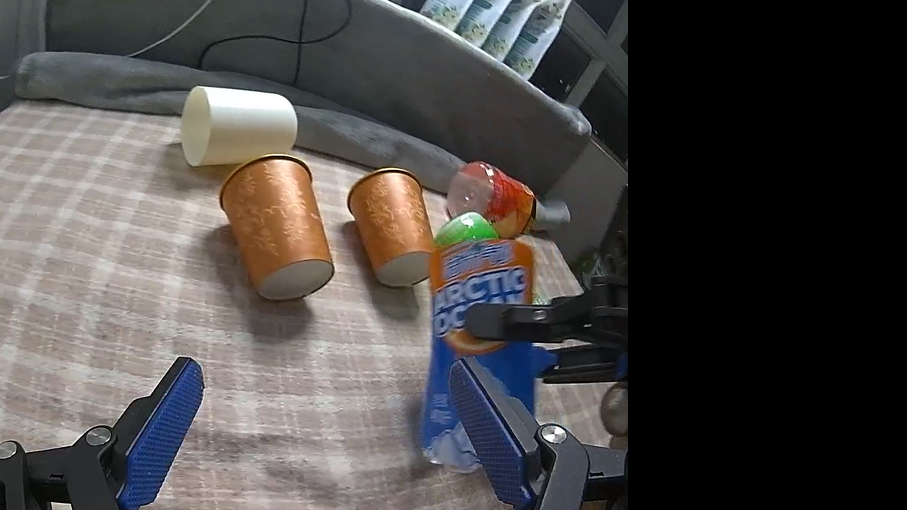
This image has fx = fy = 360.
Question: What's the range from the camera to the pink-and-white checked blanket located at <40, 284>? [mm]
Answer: 179

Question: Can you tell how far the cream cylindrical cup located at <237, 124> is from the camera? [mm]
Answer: 286

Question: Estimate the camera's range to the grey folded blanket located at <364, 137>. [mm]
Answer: 408

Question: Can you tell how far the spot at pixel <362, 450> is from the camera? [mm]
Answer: 186

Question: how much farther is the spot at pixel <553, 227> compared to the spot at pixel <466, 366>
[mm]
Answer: 400

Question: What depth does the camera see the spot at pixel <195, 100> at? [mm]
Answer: 290

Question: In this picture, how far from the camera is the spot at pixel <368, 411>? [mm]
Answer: 207

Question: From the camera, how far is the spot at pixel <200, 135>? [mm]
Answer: 286

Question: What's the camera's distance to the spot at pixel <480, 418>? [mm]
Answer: 84

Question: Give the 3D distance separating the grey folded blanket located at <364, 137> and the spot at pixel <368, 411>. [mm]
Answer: 311

